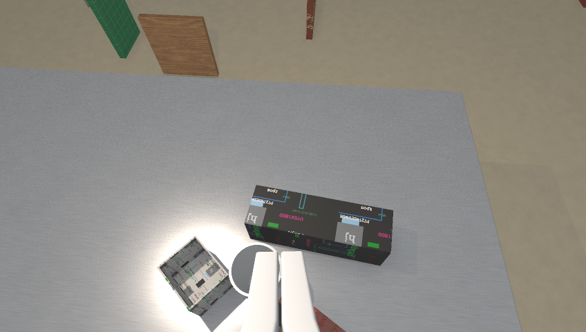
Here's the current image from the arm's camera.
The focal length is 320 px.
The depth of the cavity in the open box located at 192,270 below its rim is 6.0cm.
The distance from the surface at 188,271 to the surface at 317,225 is 21.7cm.
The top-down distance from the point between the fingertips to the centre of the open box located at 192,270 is 15.8cm.
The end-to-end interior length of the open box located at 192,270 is 7.3cm.
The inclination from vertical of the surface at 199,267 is 90 deg.
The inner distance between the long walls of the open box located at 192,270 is 6.1cm.
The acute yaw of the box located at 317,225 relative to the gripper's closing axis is 14 deg.
